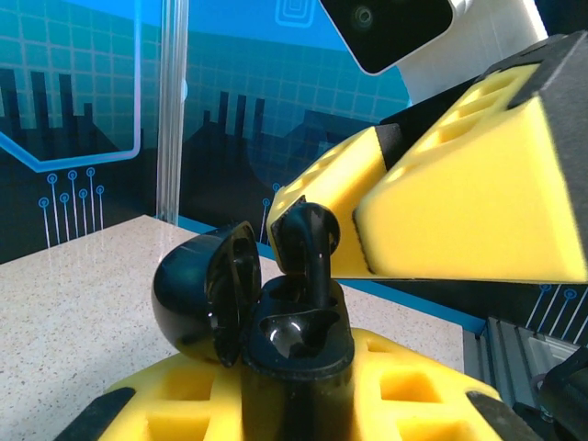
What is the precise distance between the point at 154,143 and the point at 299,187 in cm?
76.8

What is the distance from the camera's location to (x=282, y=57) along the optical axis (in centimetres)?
67.7

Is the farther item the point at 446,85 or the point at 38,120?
the point at 38,120

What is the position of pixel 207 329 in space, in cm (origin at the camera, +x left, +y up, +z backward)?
(1.5, -1.9, -6.1)

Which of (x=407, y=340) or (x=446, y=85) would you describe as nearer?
(x=446, y=85)

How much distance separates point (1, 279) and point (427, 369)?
2.162ft

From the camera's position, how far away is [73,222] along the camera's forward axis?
26.18 inches

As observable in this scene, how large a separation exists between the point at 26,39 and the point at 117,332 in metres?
0.444

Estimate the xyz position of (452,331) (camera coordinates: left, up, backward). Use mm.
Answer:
(-263, -184, -589)

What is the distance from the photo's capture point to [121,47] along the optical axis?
657 mm

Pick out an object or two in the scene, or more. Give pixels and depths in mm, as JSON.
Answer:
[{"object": "small black stemmed earbud", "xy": [308, 241], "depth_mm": 82}, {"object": "round glossy black charging case", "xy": [294, 344], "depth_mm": 70}]

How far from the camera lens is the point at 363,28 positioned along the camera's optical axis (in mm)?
131

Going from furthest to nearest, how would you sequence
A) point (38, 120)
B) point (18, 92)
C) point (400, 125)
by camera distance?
point (38, 120) > point (18, 92) > point (400, 125)

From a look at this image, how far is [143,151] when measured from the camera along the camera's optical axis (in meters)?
0.776

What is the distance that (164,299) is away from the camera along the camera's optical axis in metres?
0.065

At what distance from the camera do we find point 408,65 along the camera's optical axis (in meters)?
0.152

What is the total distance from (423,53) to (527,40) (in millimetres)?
37

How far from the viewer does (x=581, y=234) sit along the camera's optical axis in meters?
0.062
